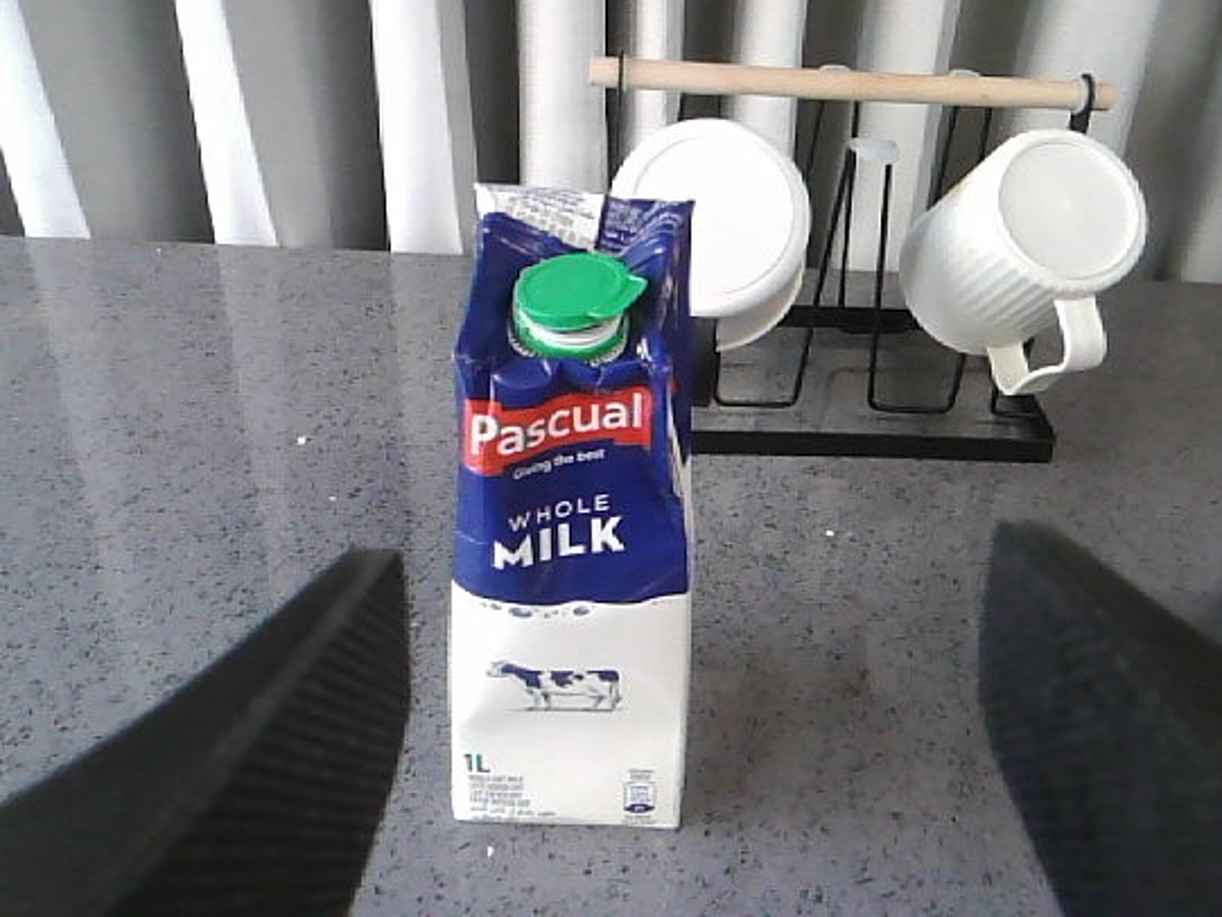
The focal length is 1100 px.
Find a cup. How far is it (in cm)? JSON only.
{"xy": [1017, 251], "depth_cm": 45.6}
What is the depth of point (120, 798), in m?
0.069
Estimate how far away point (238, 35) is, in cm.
60.7
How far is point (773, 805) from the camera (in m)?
0.381
